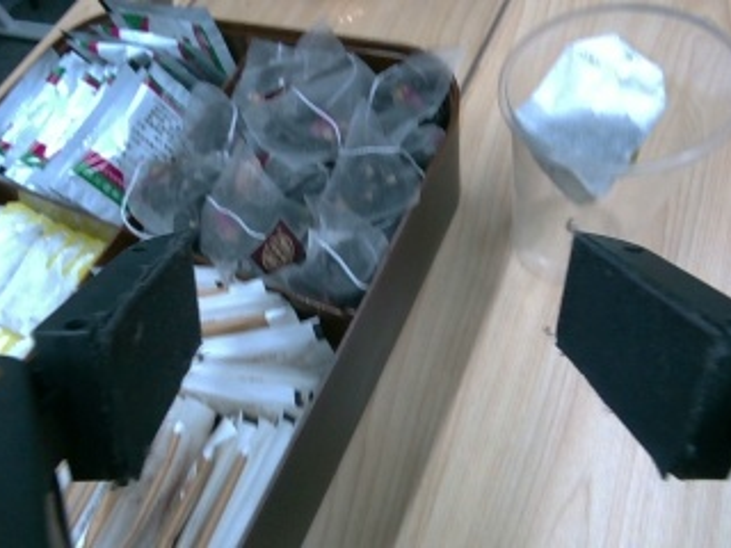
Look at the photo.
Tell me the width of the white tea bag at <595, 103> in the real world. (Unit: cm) I'd say 4.0 cm.
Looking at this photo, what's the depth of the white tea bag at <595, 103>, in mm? Roughly 165 mm from the viewpoint.
